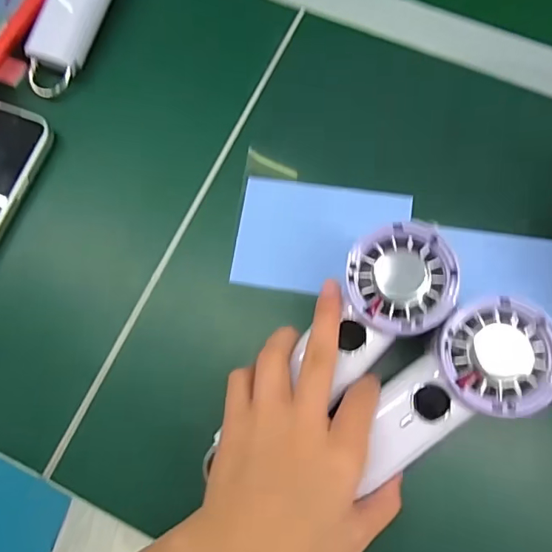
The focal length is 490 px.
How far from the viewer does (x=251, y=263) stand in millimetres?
346

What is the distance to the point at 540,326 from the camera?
0.866ft

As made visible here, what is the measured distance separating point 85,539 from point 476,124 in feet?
1.617

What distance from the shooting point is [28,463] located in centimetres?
31.1

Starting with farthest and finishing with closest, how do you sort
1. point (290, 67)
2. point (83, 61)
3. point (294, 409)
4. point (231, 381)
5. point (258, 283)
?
point (290, 67)
point (83, 61)
point (258, 283)
point (231, 381)
point (294, 409)

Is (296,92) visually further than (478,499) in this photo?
Yes

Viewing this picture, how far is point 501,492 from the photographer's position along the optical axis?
1.323ft

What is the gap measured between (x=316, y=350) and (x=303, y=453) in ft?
0.182

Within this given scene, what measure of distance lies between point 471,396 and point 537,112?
0.848ft

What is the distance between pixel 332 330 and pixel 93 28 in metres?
0.307

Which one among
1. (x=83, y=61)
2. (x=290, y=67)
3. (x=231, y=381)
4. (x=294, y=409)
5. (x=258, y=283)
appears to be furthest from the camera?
(x=290, y=67)

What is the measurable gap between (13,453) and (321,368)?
0.206 meters

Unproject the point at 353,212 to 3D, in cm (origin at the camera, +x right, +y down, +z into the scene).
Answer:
(5.7, -4.6, 35.8)

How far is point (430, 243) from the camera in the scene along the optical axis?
280 mm

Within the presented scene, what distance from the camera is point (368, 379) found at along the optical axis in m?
0.294

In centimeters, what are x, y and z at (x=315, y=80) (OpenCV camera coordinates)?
(3.7, -17.9, 44.5)

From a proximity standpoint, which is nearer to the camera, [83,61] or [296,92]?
[83,61]

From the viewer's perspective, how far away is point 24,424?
12.49 inches

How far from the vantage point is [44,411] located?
0.319 m

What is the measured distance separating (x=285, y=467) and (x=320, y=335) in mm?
73

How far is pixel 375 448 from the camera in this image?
275mm

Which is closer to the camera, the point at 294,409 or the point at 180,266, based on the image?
the point at 294,409

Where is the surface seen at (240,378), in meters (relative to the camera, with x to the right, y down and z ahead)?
(-0.021, 0.060, 0.290)
